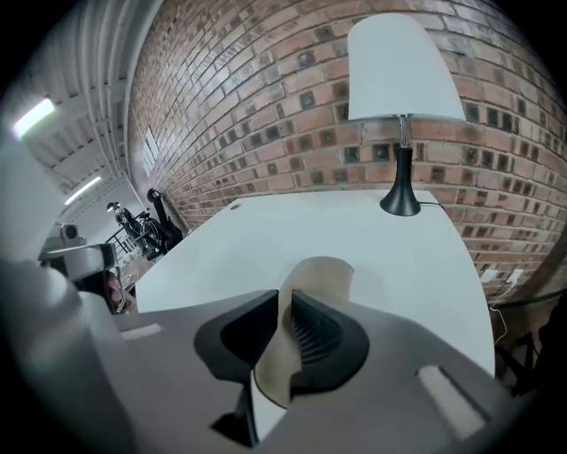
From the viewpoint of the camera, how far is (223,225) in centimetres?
45.7

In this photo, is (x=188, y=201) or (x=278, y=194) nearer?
(x=278, y=194)

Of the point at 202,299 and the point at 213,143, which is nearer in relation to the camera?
the point at 202,299

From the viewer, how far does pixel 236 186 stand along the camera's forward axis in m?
0.644

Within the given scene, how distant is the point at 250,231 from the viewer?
367mm

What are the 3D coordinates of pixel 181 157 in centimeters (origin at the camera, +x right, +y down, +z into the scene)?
(-73.1, -47.4, 73.9)

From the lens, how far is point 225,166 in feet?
1.947

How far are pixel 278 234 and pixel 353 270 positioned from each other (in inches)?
7.32

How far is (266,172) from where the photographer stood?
51.2 centimetres

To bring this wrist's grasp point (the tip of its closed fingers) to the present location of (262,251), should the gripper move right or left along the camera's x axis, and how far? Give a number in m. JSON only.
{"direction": "left", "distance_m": 0.042}

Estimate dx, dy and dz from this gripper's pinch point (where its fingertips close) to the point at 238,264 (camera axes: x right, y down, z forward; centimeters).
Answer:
(-9.3, 3.2, 16.4)

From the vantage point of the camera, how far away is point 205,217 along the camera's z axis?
106.3 centimetres

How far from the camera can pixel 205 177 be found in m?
0.728

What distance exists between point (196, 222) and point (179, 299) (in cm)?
128.9

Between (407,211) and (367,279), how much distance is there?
192 millimetres

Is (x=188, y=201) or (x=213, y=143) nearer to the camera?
(x=213, y=143)

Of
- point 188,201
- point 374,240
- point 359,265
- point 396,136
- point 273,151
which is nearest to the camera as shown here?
point 359,265

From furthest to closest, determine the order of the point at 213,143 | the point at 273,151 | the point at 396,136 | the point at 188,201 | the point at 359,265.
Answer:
the point at 188,201
the point at 213,143
the point at 273,151
the point at 396,136
the point at 359,265

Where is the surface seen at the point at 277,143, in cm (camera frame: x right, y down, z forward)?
(-2.6, -27.9, 41.5)

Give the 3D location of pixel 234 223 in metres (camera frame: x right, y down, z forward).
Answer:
(-0.178, -0.007, 0.447)

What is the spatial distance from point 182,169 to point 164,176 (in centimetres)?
59.3

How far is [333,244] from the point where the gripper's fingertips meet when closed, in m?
0.168

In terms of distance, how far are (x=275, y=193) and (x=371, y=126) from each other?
414 mm

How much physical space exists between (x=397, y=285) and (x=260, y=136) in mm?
550

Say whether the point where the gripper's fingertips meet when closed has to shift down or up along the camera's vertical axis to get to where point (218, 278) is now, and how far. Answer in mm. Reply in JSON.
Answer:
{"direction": "down", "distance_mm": 60}

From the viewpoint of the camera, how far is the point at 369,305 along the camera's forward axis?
13.7 centimetres

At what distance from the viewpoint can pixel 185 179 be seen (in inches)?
34.45
